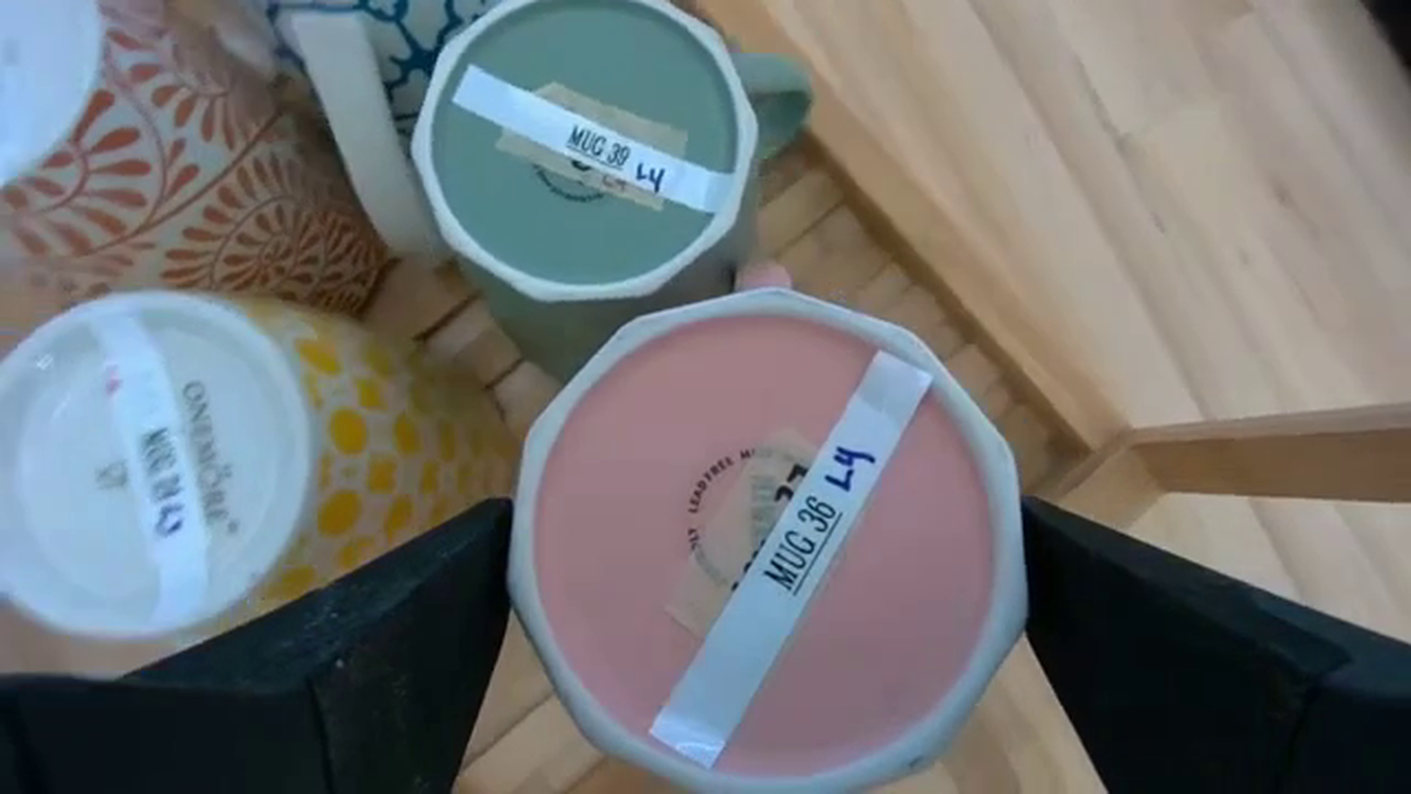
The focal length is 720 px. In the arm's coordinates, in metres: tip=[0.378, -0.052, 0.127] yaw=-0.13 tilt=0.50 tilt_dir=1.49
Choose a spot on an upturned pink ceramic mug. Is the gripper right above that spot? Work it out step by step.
Upturned pink ceramic mug: at (770, 541)
Where the gripper would land: (770, 524)
Error right in the image ≈ -0.001 m
Error up in the image ≈ -0.002 m
Image right, in the arm's axes = (cos(yaw), sin(yaw)) = (cos(-0.13), sin(-0.13)) = (0.992, -0.130)
Image up, in the arm's axes = (-sin(yaw), cos(yaw)) = (0.130, 0.992)
Move = error right * image right + error up * image up = -0.001 * (0.992, -0.130) + (-0.002) * (0.130, 0.992) = (-0.001, -0.002) m
New position = tip + move = (0.378, -0.052) + (-0.001, -0.002) = (0.377, -0.054) m
Distance to move = sqrt((-0.001)^2 + (-0.002)^2) = 0.002 m
Lined up (within 0.02 m)? 0.002 < 0.02, so yes
